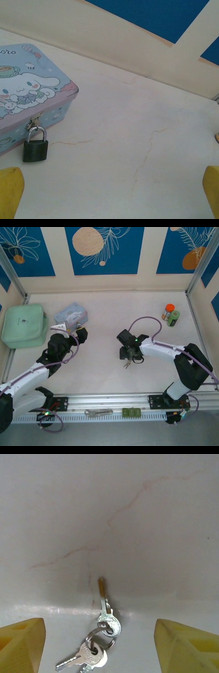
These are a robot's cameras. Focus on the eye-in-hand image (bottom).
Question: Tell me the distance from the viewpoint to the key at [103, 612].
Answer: 4.5 in.

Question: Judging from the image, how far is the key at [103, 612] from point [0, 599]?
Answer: 2.7 in.

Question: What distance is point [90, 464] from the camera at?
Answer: 3.8 in.

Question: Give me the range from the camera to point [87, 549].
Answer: 4.2 in.

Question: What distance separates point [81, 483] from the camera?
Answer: 3.9 in.

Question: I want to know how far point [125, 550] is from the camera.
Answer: 4.2 in.

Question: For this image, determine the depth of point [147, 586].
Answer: 4.4 in.

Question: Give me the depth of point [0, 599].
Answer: 4.5 in.

